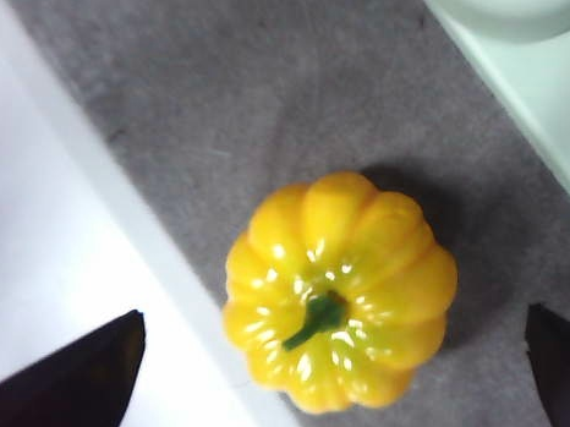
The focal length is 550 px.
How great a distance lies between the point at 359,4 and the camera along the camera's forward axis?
21.6cm

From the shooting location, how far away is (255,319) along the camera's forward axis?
0.626 ft

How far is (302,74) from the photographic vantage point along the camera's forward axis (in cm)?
22.6

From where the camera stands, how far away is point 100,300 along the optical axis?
10.59 inches

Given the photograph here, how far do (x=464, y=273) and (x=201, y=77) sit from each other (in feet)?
0.452

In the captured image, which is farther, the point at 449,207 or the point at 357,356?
the point at 449,207

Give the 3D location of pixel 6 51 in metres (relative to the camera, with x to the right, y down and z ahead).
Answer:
(-0.130, -0.076, 0.272)

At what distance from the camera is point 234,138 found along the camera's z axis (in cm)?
23.9

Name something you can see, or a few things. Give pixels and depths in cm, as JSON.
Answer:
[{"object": "worktop", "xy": [241, 61], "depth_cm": 23.4}]

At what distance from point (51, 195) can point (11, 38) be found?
0.249 feet

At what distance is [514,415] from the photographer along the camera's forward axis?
21.3 centimetres

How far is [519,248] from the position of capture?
8.11 inches

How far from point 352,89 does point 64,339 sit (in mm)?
182

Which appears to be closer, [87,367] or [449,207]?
[87,367]

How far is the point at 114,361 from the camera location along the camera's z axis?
0.112 metres

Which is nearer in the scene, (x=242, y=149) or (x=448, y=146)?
(x=448, y=146)

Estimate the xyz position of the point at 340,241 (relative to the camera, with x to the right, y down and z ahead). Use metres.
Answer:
(0.018, 0.009, 0.180)

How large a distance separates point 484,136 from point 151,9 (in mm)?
153
